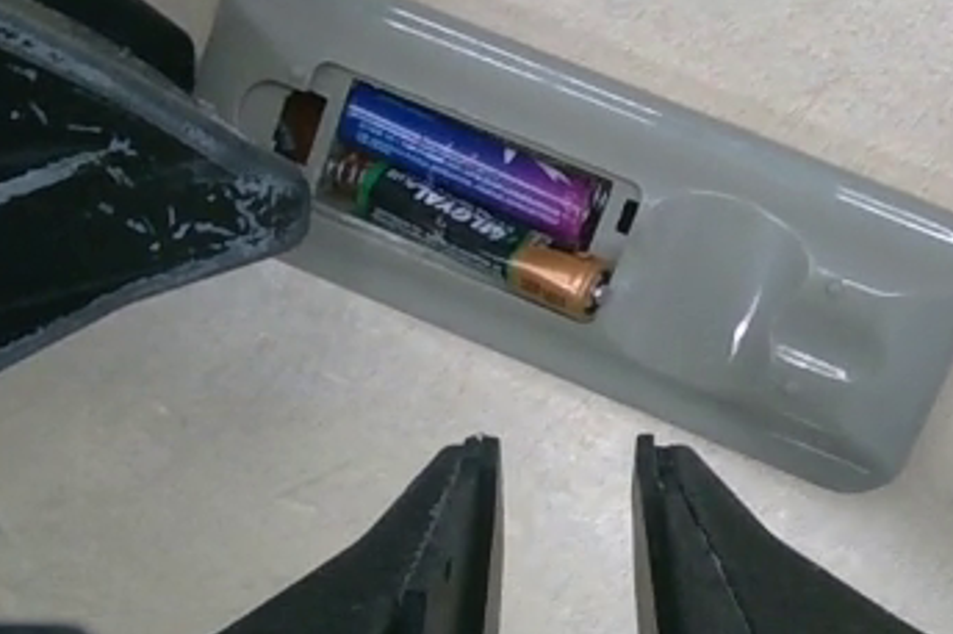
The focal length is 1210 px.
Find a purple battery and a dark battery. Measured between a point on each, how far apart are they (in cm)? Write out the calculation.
Purple battery: at (541, 192), depth ≈ 19.0 cm
Dark battery: at (491, 245), depth ≈ 18.9 cm
Difference in the image plane ≈ 1.1 cm
Depth difference = 19.0 - 18.9 = 0.1 cm
Straight-line distance = sqrt(difference in the image plane^2 + depth difference^2) = sqrt(1.1^2 + 0.1^2) = 1.1 cm
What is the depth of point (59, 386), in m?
0.23
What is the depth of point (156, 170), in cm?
15.4
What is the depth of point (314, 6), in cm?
19.9
